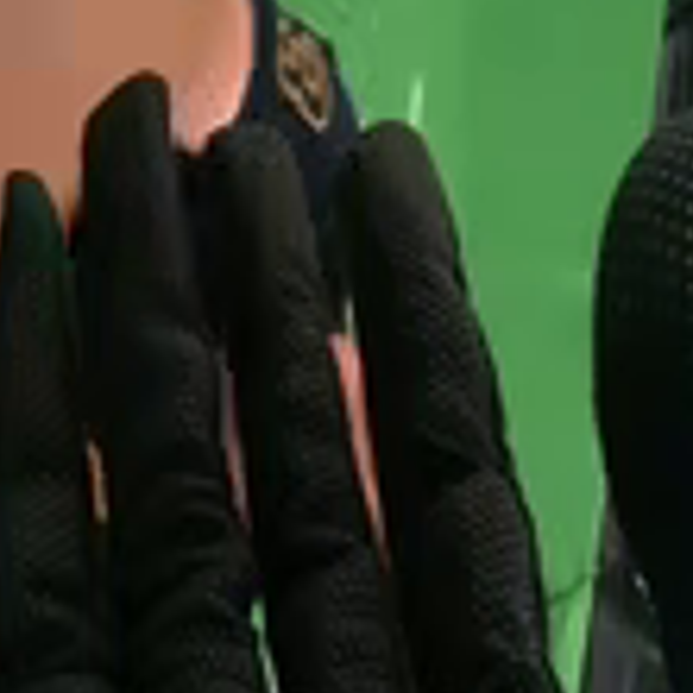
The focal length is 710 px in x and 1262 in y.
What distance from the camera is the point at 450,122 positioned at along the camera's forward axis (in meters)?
1.293

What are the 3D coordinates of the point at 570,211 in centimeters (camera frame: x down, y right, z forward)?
(-13.9, 40.5, 134.5)

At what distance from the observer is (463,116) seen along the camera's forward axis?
129.7 cm

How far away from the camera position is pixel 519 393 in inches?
52.17

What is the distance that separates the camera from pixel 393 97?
1270 mm

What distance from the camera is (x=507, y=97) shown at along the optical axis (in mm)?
1314

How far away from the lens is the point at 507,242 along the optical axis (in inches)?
51.96

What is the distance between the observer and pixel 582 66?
134.7cm

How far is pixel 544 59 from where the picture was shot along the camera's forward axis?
1.329 meters

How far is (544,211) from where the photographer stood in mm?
1335
